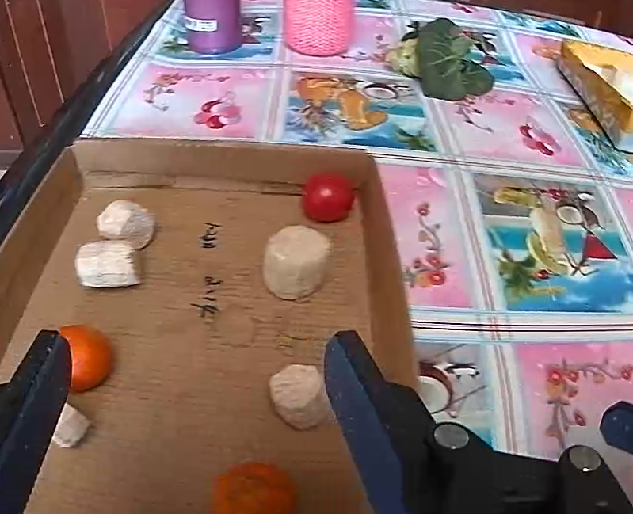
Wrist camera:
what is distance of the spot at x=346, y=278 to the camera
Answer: That's 28.2 cm.
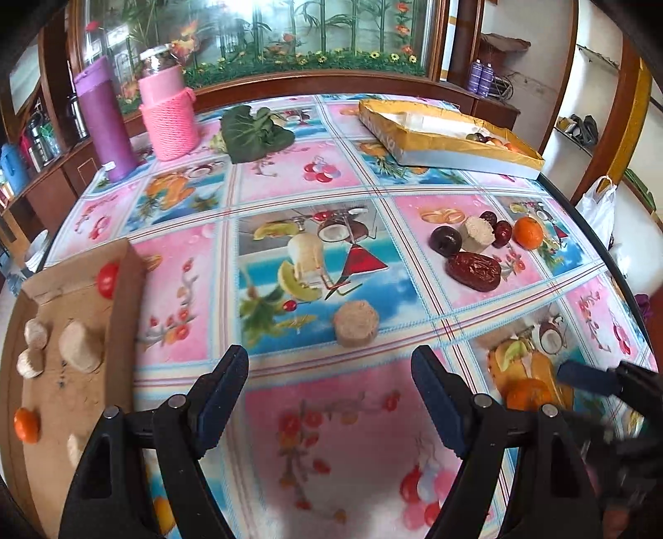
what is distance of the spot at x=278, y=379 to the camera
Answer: That's 13.8 cm.
